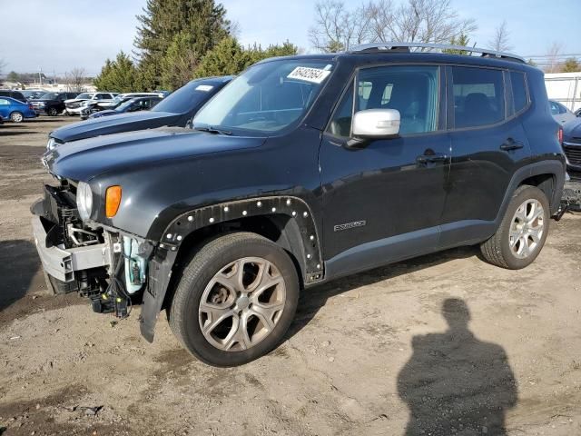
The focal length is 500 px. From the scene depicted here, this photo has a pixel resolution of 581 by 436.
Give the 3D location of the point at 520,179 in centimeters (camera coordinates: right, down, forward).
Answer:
(213, -36, 464)

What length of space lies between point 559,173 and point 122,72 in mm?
45519

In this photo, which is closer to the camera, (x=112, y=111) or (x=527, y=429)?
(x=527, y=429)

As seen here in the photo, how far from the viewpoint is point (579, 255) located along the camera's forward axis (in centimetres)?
556

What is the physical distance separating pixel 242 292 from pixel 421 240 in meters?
1.60

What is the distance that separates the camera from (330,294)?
447 cm

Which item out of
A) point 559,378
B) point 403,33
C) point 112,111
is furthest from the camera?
point 403,33

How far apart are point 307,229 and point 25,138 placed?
19.5 meters

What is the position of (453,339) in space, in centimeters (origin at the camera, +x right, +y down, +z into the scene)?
(120, 89, 369)

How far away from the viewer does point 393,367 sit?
3.31 metres

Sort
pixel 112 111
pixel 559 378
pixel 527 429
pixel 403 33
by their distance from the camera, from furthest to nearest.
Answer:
pixel 403 33, pixel 112 111, pixel 559 378, pixel 527 429

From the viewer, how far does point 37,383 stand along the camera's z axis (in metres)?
3.14

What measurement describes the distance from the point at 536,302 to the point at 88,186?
3.71 m

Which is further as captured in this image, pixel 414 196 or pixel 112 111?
pixel 112 111

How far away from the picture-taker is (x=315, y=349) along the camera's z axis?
11.6ft

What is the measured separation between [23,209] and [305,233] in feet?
19.0

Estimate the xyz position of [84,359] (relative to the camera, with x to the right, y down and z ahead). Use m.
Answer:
(-1.40, 0.96, 3.43)

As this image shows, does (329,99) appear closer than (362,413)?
No

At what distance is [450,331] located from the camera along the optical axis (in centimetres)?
380

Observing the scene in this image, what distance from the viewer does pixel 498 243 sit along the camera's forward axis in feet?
15.7

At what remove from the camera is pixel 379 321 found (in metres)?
3.95

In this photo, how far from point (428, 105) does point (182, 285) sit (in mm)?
2423

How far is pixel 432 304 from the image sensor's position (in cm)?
425
